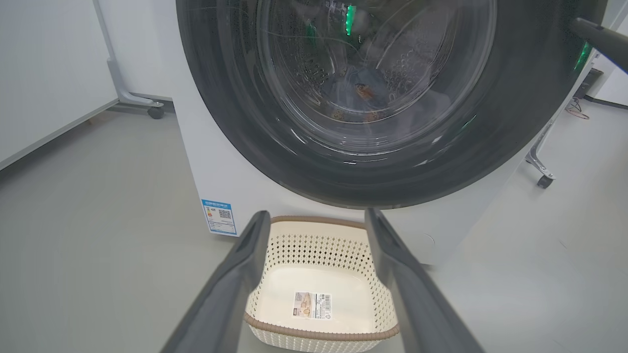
### Could you tell me how far apart the surface at (61, 328) and the surface at (499, 73) really are in millimeters? A rough figure will do.
approximately 727 mm

### From the camera's point of view, how much farther is the surface at (294, 266) than the surface at (499, 73) in millimeters? A rough figure will do.
approximately 216 mm

### How far off is the surface at (124, 327) from whoever took this picture in millimeters? A rough figure will do.
approximately 370 mm

### Tell me the distance between the camera and the surface at (61, 328). I need it in millimeters. A rough figure will do.
approximately 340 mm

### What is the depth value of the surface at (142, 313) in millimeters? A rough figure will do.
approximately 392 mm

### Given 200 mm, is the surface at (120, 296) nearer the camera than that?
no

### What is the depth value of the surface at (373, 170) in millimeters? A rough figure will do.
approximately 402 mm

### Quick check: how far is the surface at (294, 266) from the surface at (124, 327) in millimeters? A rough figure will do.
approximately 311 mm

